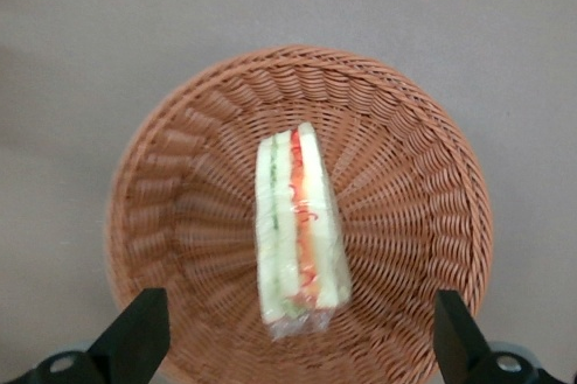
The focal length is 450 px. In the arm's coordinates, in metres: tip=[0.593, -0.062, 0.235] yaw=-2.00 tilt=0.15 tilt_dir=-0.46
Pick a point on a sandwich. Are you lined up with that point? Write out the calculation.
Sandwich: at (300, 228)
Where the gripper would land: (317, 229)
Error right in the picture ≈ -0.012 m
Error up in the picture ≈ 0.001 m
Picture right, in the arm's axes = (cos(yaw), sin(yaw)) = (cos(-2.00), sin(-2.00)) = (-0.416, -0.909)
Picture up, in the arm's axes = (-sin(yaw), cos(yaw)) = (0.909, -0.416)
Move = error right × picture right + error up × picture up = -0.012 × (-0.416, -0.909) + 0.001 × (0.909, -0.416) = (0.006, 0.010) m
Goal = tip + move = (0.593, -0.062) + (0.006, 0.010) = (0.599, -0.052) m
Distance to move = √(0.006² + 0.010²) = 0.012 m
Lined up (within 0.02 m)? 0.012 < 0.02, so yes
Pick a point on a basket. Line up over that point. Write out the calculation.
Basket: at (429, 169)
Where the gripper would land: (317, 229)
Error right in the picture ≈ 0.088 m
Error up in the picture ≈ 0.033 m
Picture right, in the arm's axes = (cos(yaw), sin(yaw)) = (cos(-2.00), sin(-2.00)) = (-0.416, -0.909)
Picture up, in the arm's axes = (-sin(yaw), cos(yaw)) = (0.909, -0.416)
Move = error right × picture right + error up × picture up = 0.088 × (-0.416, -0.909) + 0.033 × (0.909, -0.416) = (-0.007, -0.094) m
Goal = tip + move = (0.593, -0.062) + (-0.007, -0.094) = (0.586, -0.156) m
Distance to move = √((-0.007)² + (-0.094)²) = 0.094 m
Lined up already (within 0.02 m)? 0.094 ≥ 0.02, so no
